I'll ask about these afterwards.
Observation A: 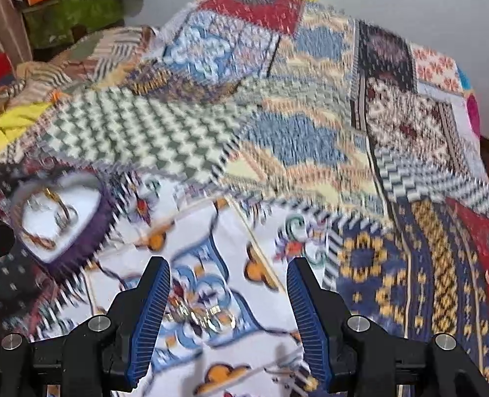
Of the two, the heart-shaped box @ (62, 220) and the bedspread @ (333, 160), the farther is the bedspread.
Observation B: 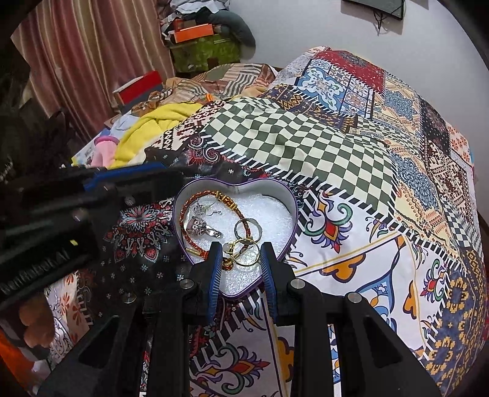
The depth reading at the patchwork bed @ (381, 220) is 14 centimeters.
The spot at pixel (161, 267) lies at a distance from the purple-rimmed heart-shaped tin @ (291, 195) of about 13 centimeters.
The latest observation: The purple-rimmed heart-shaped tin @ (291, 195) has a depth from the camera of 15 centimeters.
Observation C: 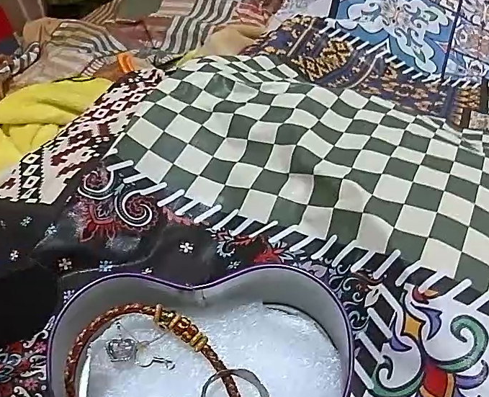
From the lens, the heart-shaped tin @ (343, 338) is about 13 centimeters away.
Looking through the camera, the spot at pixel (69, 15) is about 153 centimeters away.
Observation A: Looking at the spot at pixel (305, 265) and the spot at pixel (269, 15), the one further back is the spot at pixel (269, 15).
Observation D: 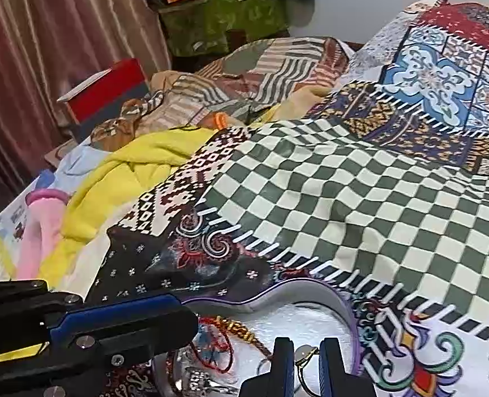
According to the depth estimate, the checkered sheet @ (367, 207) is 21 centimeters from the camera.
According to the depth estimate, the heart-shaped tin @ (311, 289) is 17 centimeters from the camera.
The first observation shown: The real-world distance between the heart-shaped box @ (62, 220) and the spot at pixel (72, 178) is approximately 5 centimeters.
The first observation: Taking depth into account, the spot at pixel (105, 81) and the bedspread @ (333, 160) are 51 centimeters apart.
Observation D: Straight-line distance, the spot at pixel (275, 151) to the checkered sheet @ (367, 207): 9 centimeters.
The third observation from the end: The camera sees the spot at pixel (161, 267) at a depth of 15 centimeters.
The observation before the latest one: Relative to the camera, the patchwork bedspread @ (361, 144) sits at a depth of 22 centimeters.
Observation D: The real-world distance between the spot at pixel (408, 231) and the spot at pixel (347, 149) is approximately 9 centimeters.
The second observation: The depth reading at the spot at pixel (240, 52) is 130 centimeters.
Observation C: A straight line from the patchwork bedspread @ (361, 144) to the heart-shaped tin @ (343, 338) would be 11 centimeters long.
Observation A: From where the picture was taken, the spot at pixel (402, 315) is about 18 centimeters away.
